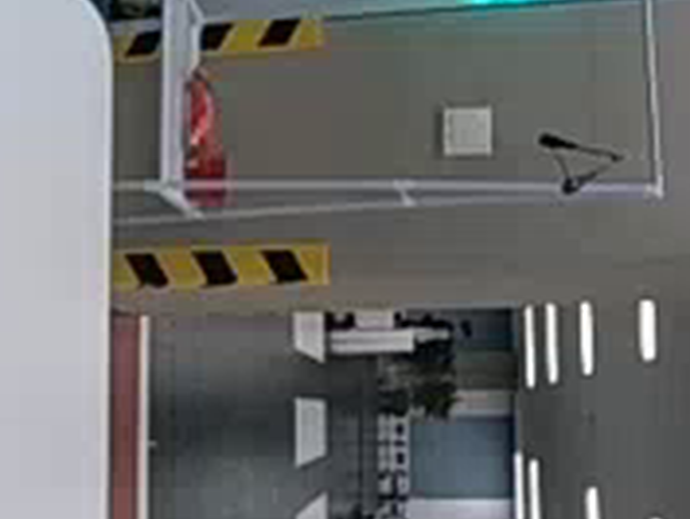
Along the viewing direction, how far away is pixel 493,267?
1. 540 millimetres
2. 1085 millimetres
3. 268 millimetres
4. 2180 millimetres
4
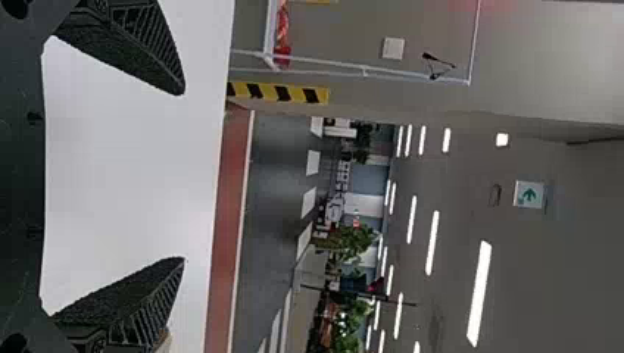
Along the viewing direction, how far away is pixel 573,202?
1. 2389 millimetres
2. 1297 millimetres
1
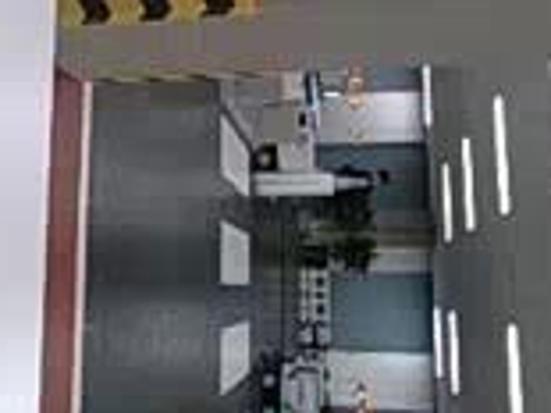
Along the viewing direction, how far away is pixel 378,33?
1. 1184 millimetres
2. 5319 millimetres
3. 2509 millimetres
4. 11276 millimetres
3
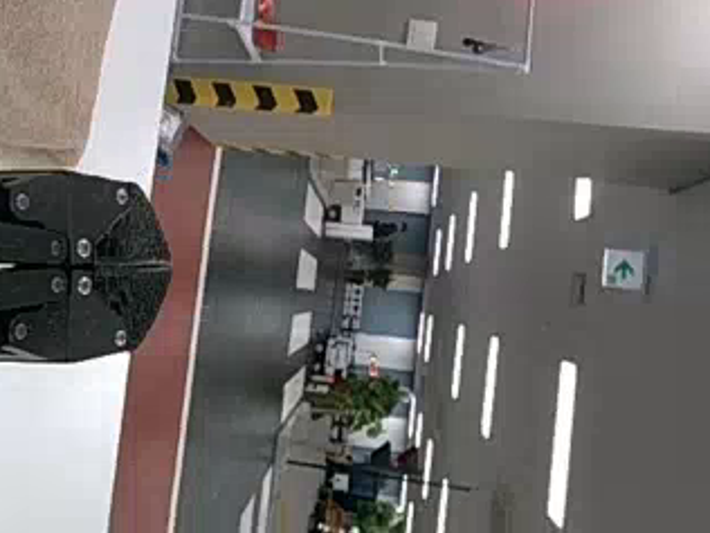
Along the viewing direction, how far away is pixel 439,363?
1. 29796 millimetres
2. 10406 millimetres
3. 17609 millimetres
2
